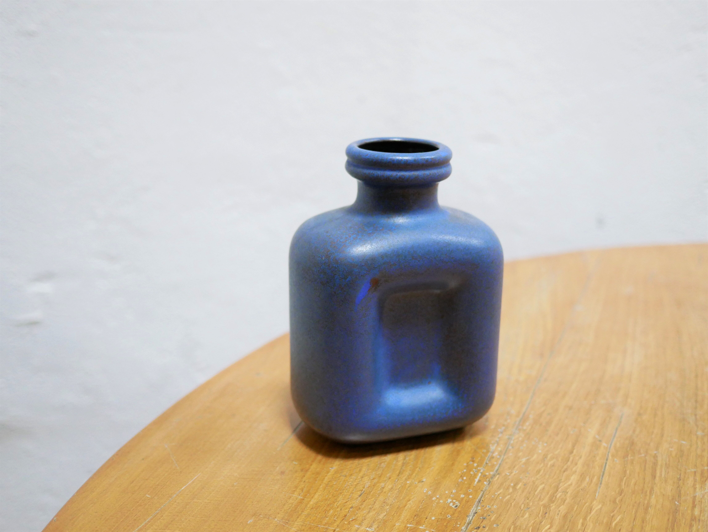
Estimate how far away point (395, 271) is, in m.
0.44
